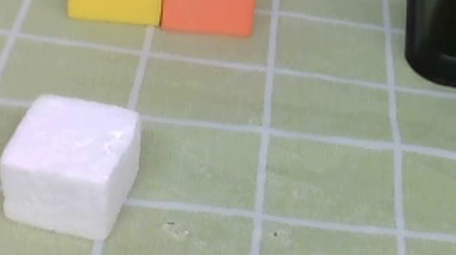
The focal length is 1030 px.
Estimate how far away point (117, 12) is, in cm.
42.8
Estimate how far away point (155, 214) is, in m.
0.353
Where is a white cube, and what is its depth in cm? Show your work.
Pixel: (71, 160)
Edge pixels: (4, 151), (135, 179)
Size in the image = √((135 - 4)² + (179 - 151)²) = 134 px
Actual size ≈ 4.4 cm
Depth = focal length · actual size / size in the image = 1030 · 4.4 / 134 = 33.8 cm
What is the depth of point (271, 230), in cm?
35.7
